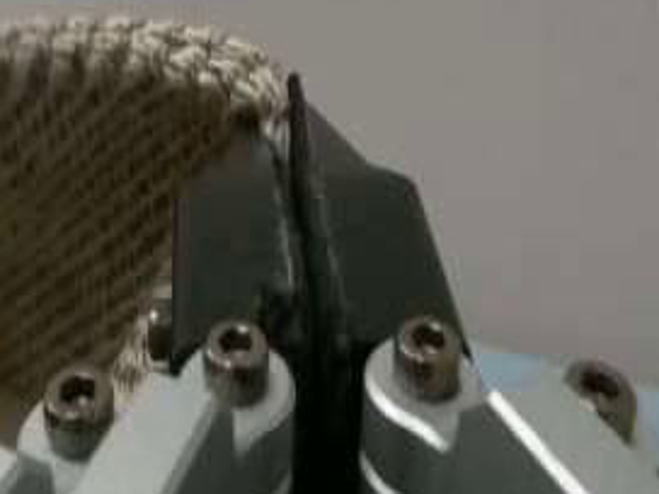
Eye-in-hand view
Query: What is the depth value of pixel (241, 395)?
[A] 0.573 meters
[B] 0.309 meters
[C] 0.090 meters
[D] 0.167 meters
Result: [C]
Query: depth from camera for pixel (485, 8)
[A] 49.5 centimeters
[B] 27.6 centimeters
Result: [A]
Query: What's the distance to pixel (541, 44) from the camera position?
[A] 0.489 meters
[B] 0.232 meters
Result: [A]
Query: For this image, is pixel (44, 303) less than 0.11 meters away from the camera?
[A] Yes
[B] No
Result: [B]
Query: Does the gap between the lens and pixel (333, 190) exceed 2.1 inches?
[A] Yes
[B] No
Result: [A]
